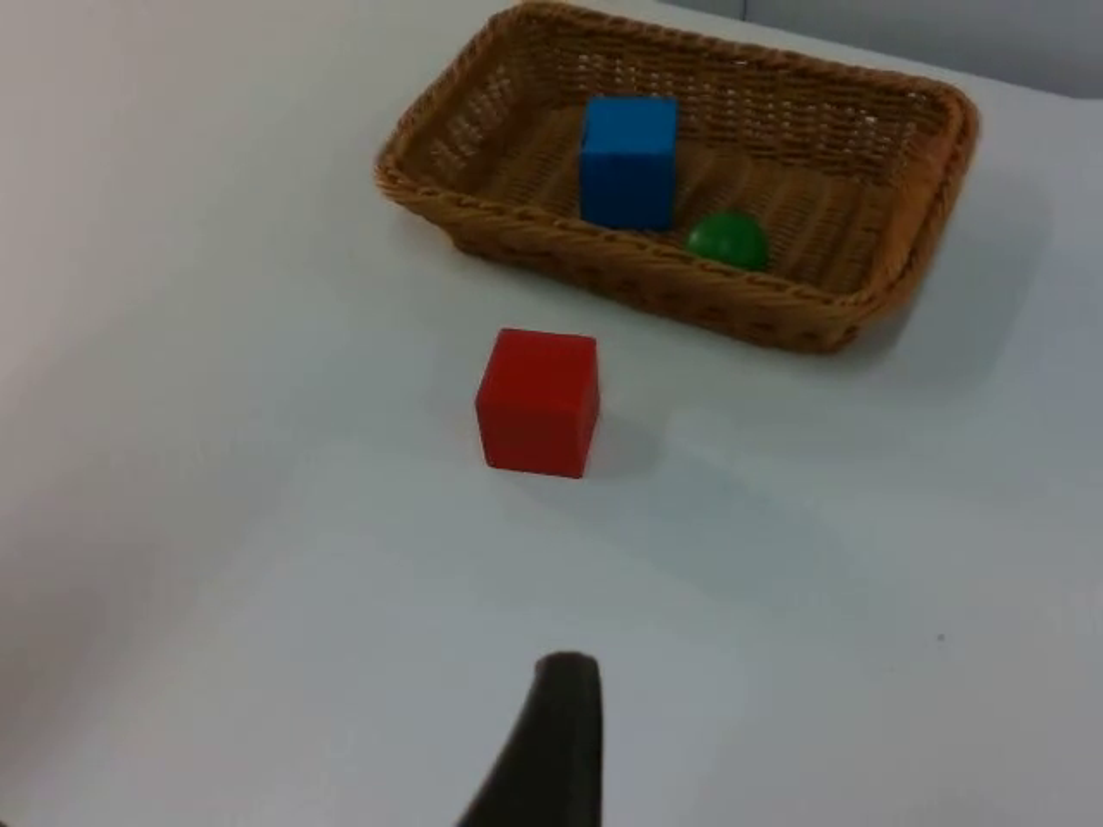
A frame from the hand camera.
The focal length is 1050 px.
If objects were handed over in order from the top of the image to the bottom, which of the blue cube at pixel (626, 164) or the red cube at pixel (538, 400) would be handed over first? -> the blue cube
If a pan meant to centre the basket at pixel (848, 159) went the wrong way, which edge of the view would the basket at pixel (848, 159) drift toward, right or left? -> right
